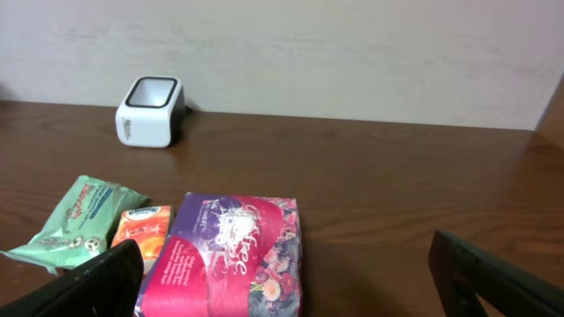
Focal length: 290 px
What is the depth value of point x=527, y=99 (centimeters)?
56.7 cm or so.
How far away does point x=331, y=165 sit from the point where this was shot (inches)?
Estimated at 17.8 in.
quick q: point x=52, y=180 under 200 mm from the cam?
No.
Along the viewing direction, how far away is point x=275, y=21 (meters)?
I'd estimate 0.502 m.
